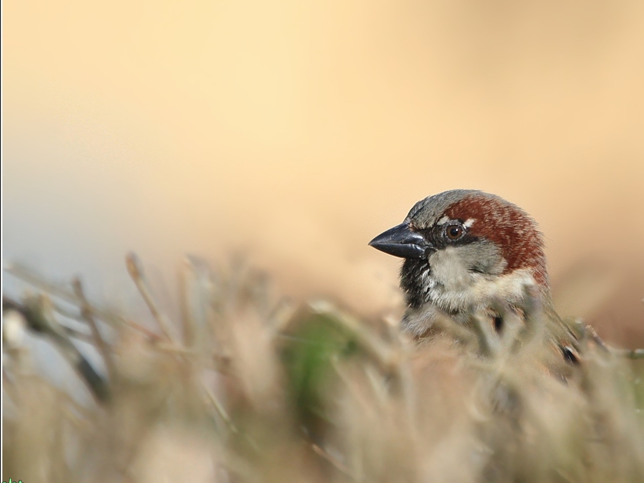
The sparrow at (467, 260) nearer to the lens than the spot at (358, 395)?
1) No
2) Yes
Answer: 1)
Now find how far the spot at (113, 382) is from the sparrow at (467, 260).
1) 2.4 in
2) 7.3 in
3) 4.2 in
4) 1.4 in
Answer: 3)
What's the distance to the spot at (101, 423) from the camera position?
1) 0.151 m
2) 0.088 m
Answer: 1)
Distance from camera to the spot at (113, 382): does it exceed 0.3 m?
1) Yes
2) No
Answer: 2)
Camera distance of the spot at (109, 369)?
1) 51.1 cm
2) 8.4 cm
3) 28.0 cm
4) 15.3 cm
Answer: 4)
